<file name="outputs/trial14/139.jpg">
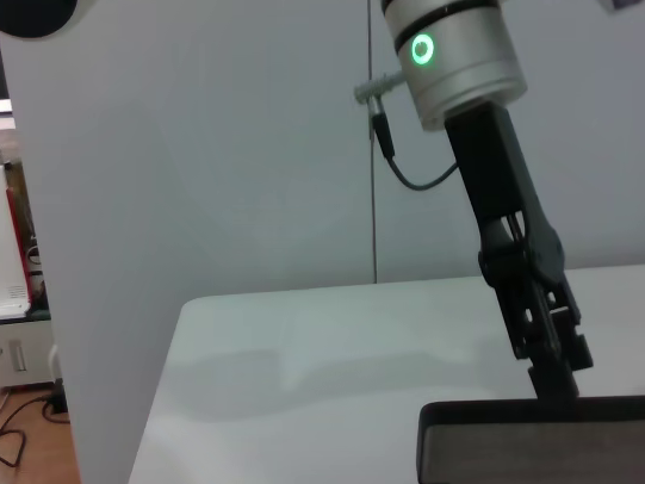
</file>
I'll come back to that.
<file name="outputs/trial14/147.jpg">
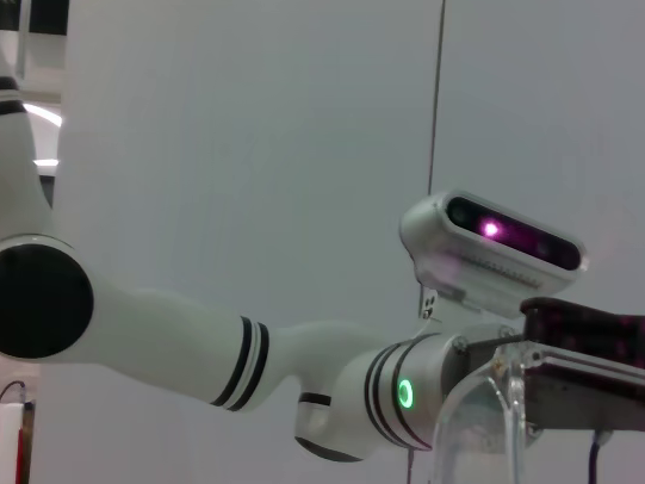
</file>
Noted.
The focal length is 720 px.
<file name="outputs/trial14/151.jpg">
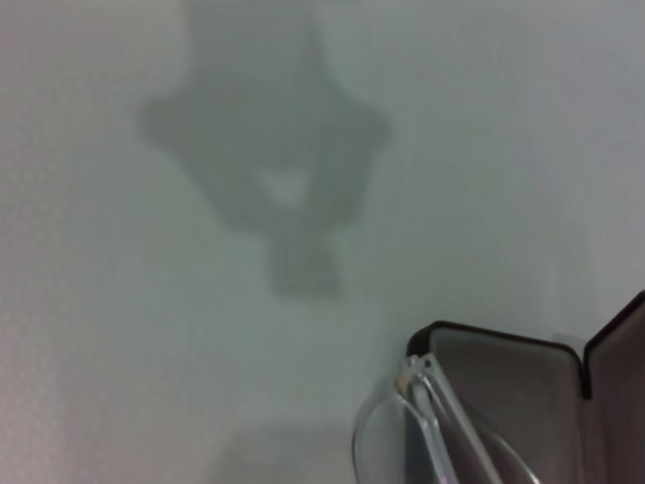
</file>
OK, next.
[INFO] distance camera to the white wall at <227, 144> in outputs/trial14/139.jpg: 32.0 inches
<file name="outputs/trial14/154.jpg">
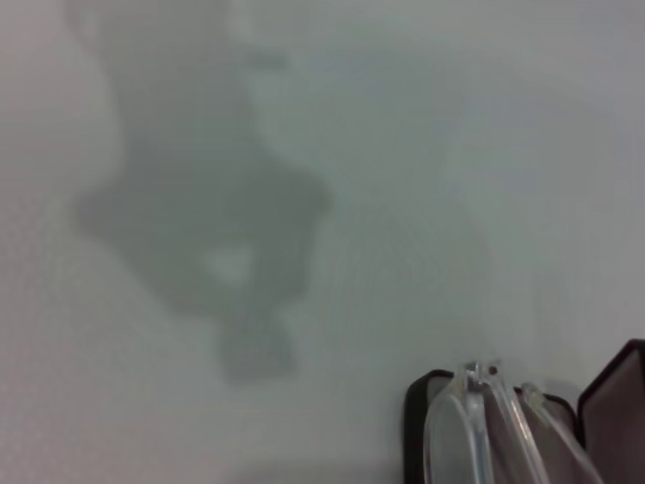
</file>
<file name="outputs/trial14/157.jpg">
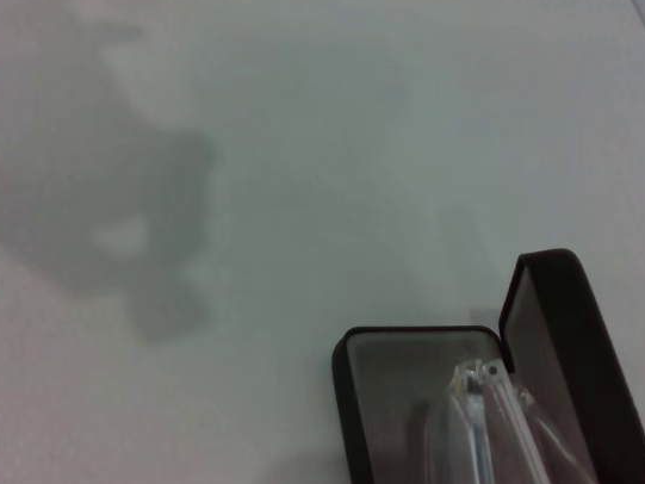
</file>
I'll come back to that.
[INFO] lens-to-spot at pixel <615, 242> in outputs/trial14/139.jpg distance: 35.8 inches
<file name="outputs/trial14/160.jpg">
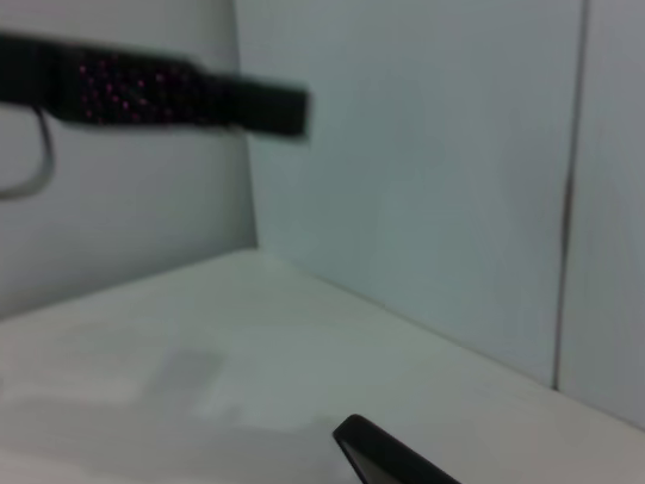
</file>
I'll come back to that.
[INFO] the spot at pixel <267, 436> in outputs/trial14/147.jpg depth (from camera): 29.4 inches
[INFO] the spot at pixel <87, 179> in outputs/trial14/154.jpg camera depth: 10.3 inches
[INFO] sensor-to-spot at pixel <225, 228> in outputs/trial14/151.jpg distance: 10.0 inches
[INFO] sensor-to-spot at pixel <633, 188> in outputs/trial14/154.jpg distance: 15.9 inches
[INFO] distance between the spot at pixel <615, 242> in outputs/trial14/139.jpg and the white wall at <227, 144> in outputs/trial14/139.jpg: 19.5 inches
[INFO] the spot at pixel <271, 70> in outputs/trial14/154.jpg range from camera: 12.9 inches
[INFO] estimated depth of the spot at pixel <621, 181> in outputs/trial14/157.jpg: 16.0 inches
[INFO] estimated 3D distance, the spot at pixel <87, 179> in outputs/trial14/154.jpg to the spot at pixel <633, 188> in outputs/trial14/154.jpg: 11.5 inches
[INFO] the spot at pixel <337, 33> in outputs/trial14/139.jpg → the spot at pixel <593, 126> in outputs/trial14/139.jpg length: 12.7 inches
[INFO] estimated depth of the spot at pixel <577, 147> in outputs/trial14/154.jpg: 15.8 inches
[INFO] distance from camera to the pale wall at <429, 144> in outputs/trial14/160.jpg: 23.7 inches
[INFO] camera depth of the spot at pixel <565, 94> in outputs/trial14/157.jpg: 16.9 inches
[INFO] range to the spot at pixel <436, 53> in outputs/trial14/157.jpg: 16.0 inches
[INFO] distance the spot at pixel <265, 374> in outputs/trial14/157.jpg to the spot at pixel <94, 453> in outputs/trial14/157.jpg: 2.5 inches
